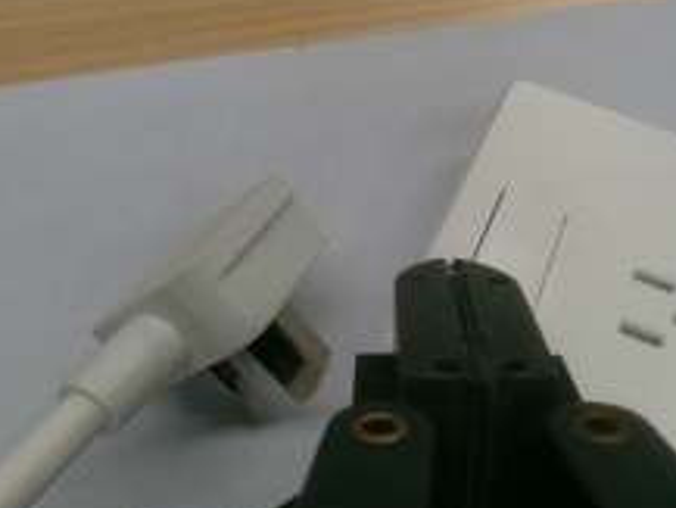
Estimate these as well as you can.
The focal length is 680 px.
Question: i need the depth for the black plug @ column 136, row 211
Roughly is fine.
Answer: This image doesn't seem to have a black plug in it.

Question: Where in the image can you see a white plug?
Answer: column 235, row 282

